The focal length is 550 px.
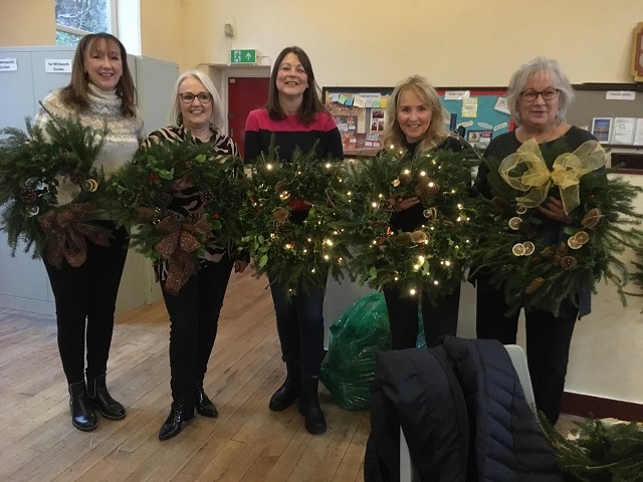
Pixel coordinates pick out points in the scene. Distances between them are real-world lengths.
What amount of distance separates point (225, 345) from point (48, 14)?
9.79 ft

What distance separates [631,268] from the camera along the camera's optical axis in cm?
223

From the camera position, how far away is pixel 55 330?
11.3ft

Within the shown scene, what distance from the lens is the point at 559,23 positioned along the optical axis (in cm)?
475

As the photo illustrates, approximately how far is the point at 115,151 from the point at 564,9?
13.8ft

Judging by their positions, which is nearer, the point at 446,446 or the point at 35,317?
the point at 446,446

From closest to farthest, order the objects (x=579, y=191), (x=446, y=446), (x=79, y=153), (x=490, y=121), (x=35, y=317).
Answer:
(x=446, y=446) < (x=579, y=191) < (x=79, y=153) < (x=35, y=317) < (x=490, y=121)

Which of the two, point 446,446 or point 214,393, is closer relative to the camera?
point 446,446

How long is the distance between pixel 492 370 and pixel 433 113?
3.96ft

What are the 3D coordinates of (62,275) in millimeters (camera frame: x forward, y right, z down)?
(2141, -1009, 135)

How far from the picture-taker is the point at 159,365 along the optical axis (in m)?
2.97

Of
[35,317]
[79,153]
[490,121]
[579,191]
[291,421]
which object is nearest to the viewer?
[579,191]

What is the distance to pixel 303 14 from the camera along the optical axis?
548 cm

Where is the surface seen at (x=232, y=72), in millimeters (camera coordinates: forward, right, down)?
(6078, -985, -1864)

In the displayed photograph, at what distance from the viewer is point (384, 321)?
2.54m

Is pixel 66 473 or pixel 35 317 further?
pixel 35 317

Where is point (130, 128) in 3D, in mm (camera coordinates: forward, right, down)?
(2271, -792, -468)

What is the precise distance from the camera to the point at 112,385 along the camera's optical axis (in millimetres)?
2729

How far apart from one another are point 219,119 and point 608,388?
2.04 meters

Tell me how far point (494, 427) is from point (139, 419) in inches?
72.3

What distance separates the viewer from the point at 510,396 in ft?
3.46

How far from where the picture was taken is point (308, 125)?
87.0 inches

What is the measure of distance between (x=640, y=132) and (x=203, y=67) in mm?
4305
